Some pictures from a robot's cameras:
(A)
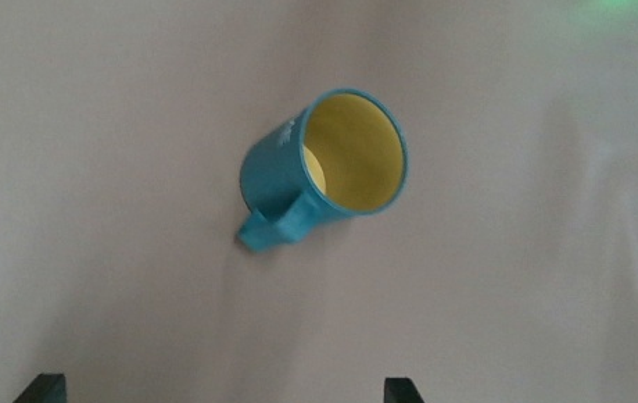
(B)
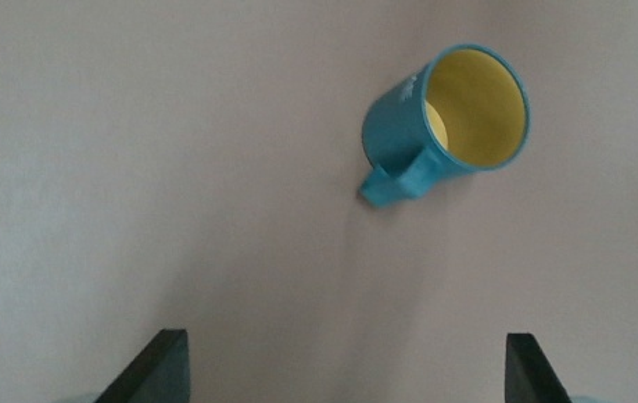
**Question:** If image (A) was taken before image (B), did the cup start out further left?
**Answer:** Yes

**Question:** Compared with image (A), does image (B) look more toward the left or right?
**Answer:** Left

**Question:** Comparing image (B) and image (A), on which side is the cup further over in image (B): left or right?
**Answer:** Right

